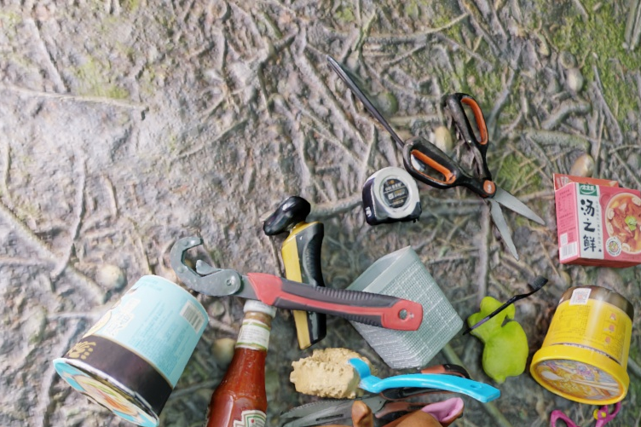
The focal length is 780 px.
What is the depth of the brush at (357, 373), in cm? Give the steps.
Edge pixels: (290, 381), (492, 386)
True size across the line of sight ≈ 20.4 cm
Size in the image = √((492 - 290)² + (386 - 381)²) = 202 px
Depth = focal length × true size / size in the image = 780 × 20.4 / 202 = 78.8 cm
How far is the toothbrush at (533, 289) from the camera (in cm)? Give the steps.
Edge pixels: (469, 334), (546, 277)
True size across the line of sight ≈ 11.7 cm
Size in the image = √((546 - 469)² + (334 - 277)²) = 96 px
Depth = focal length × true size / size in the image = 780 × 11.7 / 96 = 95.1 cm
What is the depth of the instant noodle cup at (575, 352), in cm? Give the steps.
Edge pixels: (588, 285), (588, 404)
True size across the line of sight ≈ 14.9 cm
Size in the image = 404 - 285 = 119 px
Depth = focal length × true size / size in the image = 780 × 14.9 / 119 = 97.7 cm
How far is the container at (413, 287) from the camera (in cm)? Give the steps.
Edge pixels: (366, 268), (432, 358)
True size across the line of sight ≈ 12.6 cm
Size in the image = √((432 - 366)² + (358 - 268)²) = 112 px
Depth = focal length × true size / size in the image = 780 × 12.6 / 112 = 87.8 cm
